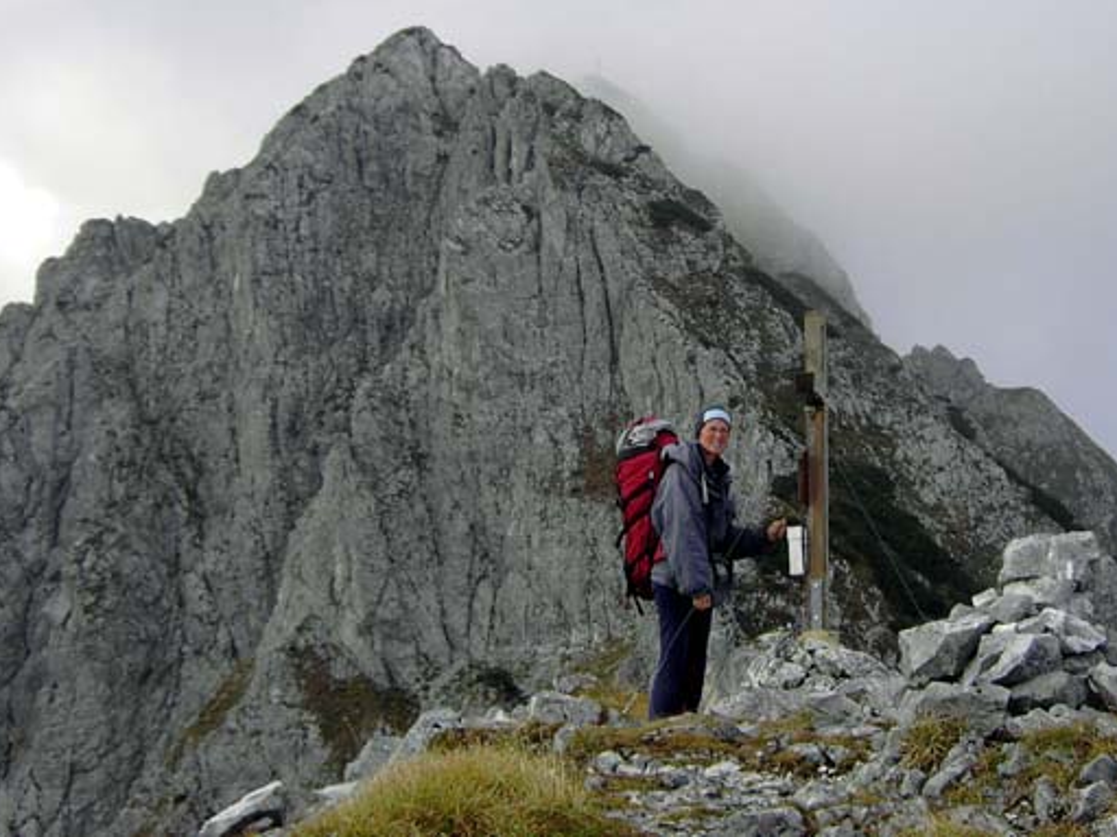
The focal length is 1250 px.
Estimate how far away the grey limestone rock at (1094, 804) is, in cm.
652.7
